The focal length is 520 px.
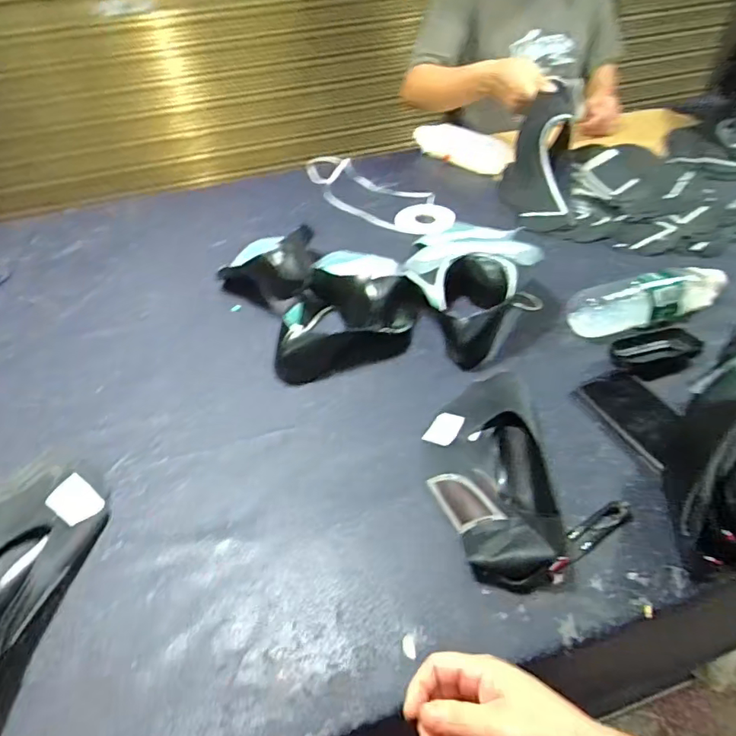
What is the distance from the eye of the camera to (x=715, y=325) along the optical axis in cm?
68.0

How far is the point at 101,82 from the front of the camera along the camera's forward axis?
1918mm

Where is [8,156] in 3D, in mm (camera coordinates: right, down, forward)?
(-1330, -784, 1931)

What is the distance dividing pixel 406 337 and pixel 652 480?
333mm

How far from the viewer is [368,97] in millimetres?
2059

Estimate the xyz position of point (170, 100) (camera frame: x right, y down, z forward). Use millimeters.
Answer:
(-767, -1039, 2013)

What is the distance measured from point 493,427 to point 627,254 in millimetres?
475

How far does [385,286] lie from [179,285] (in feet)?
1.17

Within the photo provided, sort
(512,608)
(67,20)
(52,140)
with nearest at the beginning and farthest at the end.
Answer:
(512,608) < (67,20) < (52,140)

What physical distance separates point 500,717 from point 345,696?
132mm

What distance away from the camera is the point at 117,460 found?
58.0cm

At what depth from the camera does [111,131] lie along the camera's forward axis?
201.5 cm

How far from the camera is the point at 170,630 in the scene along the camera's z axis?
1.467 feet

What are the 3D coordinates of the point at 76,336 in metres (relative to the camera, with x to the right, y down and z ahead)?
(-0.413, -0.044, 0.743)

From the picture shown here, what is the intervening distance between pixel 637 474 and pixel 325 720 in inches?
14.30

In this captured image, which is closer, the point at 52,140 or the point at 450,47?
the point at 450,47

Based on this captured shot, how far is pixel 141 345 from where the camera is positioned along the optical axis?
28.05 inches

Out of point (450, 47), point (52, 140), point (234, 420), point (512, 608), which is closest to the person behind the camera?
point (512, 608)

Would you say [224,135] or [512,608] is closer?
[512,608]

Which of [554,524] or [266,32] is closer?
[554,524]

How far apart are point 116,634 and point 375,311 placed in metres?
0.44

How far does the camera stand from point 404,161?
3.771 ft

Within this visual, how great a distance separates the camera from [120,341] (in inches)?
28.53
